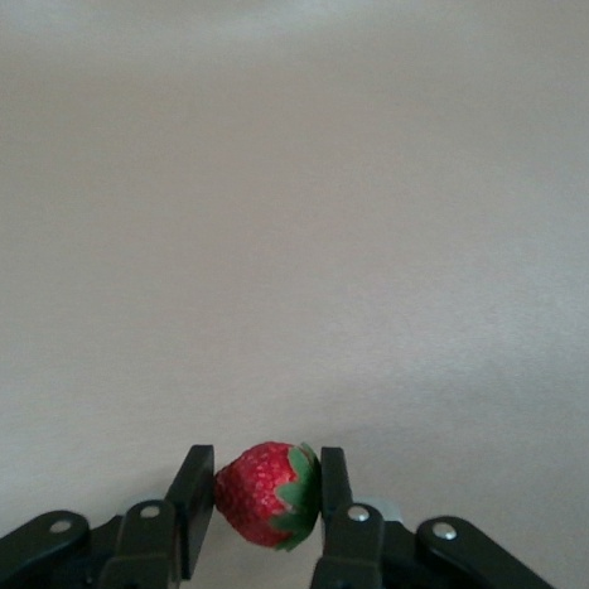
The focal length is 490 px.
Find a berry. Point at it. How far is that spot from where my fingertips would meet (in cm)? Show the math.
Where the fingertips would meet: pixel (265, 492), depth ≈ 16.4 cm
Berry: pixel (264, 492), depth ≈ 13.6 cm
Forward = object depth − fingertip depth = 13.6 − 16.4 = -2.8 cm
Right of the fingertips ≈ 0.1 cm
Down from the fingertips ≈ -1.1 cm
Distance = √(forward² + right² + down²) = √((-2.8)² + 0.1² + (-1.1)²) = 3.0 cm
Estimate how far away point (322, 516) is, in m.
0.131
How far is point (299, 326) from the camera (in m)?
0.224
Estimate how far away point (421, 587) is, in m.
0.105
